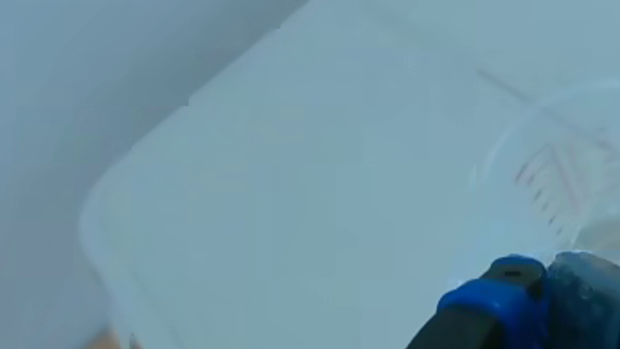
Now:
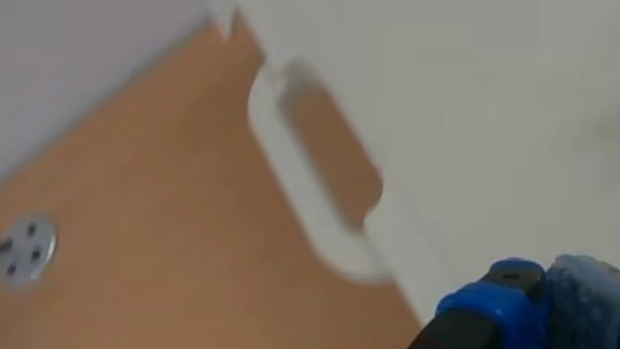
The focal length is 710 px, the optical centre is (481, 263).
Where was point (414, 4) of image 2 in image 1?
[286, 323]
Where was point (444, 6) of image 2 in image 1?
[312, 322]
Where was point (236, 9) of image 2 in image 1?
[133, 339]
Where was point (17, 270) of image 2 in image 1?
out of view
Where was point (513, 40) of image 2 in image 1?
[370, 348]
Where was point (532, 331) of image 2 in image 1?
on the gripper
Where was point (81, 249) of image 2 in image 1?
out of view
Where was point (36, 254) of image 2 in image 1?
out of view
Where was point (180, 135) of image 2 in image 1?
out of view
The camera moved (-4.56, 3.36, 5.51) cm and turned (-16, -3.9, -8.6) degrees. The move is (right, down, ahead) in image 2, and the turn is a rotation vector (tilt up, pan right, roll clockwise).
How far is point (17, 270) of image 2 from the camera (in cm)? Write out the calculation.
Match in image 1: out of view, so can't triangulate
Depth ≈ 67.9 cm
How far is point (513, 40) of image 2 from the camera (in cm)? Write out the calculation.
Match in image 1: (370, 348)
Lens distortion: small
With the camera's turn undone = (370, 348) rotated by (16, 3.9, 8.6) degrees = (422, 135)
Disparity in y = 135 - 40 = 95 px
Pixels from centre = 135 - 263 = -128 px
Depth = (focal length × move down - pixels from centre × move ahead) / disparity = (710 × 3.36 - (-128) × 5.51) / 95 = (2385.6 - (-705.28)) / 95 = 3090.88 / 95 = 32.5 cm
